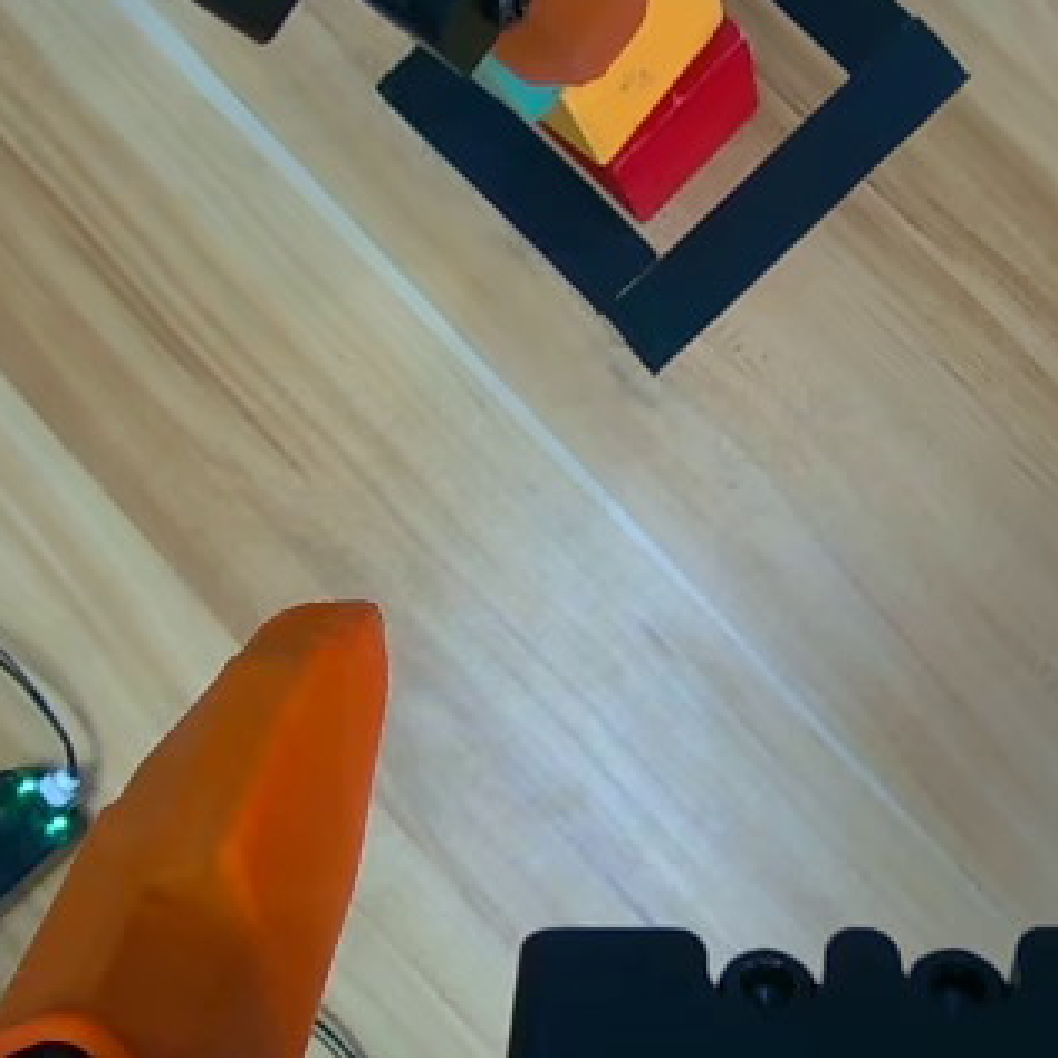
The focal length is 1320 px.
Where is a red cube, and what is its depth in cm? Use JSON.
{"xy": [694, 98], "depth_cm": 27.9}
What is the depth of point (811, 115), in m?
0.312
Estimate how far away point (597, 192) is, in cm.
31.7
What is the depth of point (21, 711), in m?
0.327
